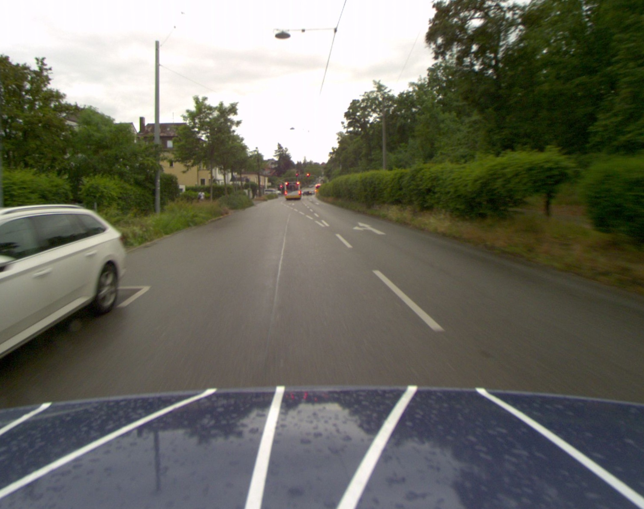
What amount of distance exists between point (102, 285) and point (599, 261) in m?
7.98

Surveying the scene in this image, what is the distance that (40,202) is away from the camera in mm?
12522

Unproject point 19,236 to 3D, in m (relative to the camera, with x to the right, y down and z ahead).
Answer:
(-3.09, -0.17, 3.69)

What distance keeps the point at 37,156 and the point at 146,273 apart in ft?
51.3

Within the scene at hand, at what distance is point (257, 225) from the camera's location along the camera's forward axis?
18000 millimetres

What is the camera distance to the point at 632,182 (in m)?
6.49

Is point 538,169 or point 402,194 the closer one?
point 538,169

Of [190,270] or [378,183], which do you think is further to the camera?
[378,183]

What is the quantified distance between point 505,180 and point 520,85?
10.8m

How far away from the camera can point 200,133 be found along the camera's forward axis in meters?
26.0

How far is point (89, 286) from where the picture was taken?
459 cm

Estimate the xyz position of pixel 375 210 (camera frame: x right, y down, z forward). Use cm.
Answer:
(319, -278, 2445)

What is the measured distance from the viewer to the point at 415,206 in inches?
660

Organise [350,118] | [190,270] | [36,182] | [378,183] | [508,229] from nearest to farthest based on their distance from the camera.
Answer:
[190,270], [508,229], [36,182], [378,183], [350,118]

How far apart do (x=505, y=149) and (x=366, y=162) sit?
41742mm

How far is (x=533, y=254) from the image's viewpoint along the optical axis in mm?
8944

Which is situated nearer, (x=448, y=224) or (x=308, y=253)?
(x=308, y=253)

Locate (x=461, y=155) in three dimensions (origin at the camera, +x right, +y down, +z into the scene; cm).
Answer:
(934, -677, 2697)

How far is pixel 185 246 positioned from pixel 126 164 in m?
11.7

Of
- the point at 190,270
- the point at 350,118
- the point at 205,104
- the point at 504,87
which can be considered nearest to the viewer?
the point at 190,270

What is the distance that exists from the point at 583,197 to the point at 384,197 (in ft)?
49.8

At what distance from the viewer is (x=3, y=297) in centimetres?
321

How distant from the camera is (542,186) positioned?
8.44 metres
